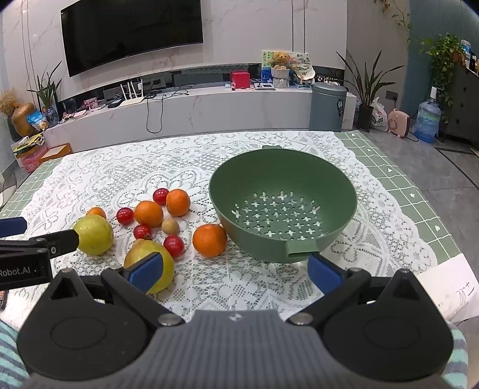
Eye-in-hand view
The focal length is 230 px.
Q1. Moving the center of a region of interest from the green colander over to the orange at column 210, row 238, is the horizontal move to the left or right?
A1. Left

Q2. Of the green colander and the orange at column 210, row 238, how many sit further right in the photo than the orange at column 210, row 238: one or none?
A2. One

